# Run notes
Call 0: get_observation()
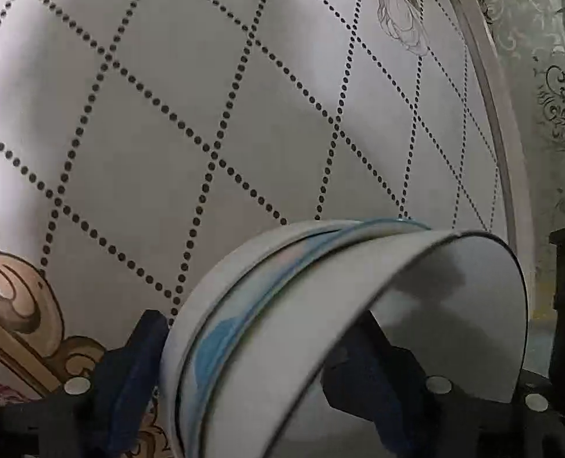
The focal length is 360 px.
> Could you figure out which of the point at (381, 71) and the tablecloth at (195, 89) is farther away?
The point at (381, 71)
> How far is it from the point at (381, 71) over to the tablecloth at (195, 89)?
Around 4.9 inches
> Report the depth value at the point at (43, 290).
Around 5.0 inches
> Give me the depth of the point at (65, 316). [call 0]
Around 5.1 inches
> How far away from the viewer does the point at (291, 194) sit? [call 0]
Around 7.1 inches
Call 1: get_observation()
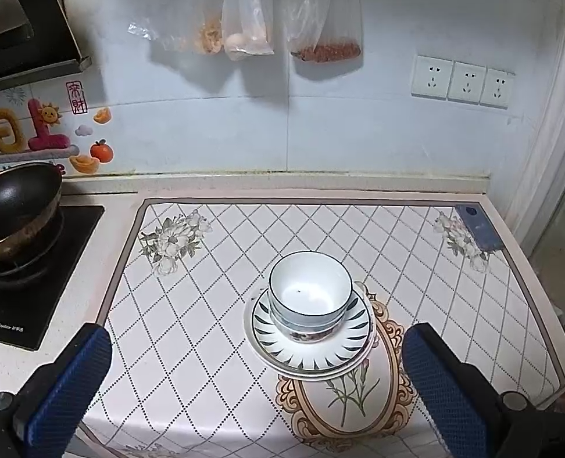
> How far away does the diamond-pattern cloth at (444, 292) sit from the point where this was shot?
Around 24.9 inches
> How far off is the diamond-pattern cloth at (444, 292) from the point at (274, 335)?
Around 13.6 inches
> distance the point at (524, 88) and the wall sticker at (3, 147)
Around 53.9 inches
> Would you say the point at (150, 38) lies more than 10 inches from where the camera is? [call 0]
No
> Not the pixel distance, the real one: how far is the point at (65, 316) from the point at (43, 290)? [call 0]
Around 0.6 inches
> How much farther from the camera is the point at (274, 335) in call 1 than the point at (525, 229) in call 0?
8.5 inches
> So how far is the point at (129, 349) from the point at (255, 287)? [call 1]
Around 9.8 inches
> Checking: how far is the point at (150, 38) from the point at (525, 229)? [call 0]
Around 14.7 inches
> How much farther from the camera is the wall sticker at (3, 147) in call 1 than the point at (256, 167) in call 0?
22.2 inches
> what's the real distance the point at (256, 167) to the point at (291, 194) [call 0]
Around 0.9 inches
